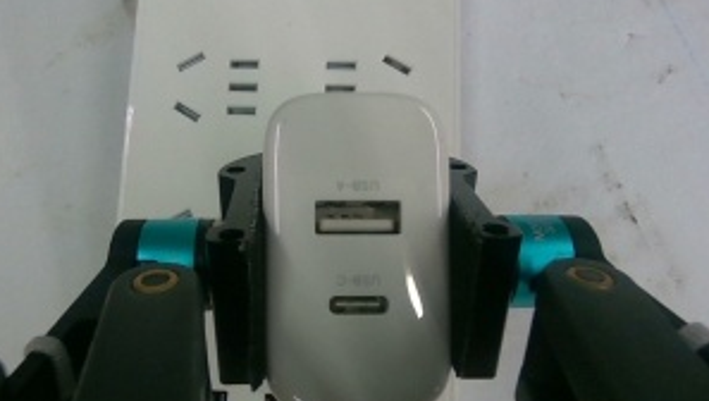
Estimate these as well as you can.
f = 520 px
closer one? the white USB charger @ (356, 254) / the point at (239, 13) white USB charger @ (356, 254)
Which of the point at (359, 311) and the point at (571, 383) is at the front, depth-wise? point at (571, 383)
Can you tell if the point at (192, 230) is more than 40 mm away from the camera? yep
